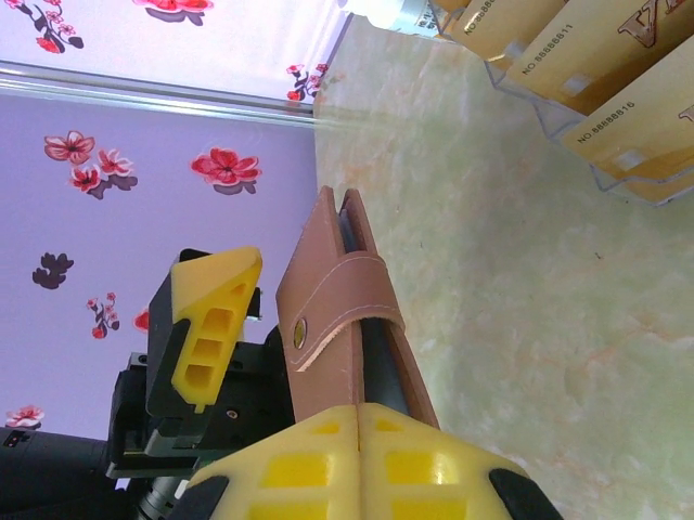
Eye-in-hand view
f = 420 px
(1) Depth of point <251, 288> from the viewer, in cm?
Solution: 16 cm, roughly.
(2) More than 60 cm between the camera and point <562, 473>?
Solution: no
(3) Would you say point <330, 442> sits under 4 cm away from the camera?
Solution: no
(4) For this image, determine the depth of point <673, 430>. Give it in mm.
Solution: I'd say 183 mm.
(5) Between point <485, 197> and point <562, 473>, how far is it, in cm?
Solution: Roughly 18 cm in a straight line.
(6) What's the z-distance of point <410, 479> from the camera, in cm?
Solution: Estimated at 7 cm.
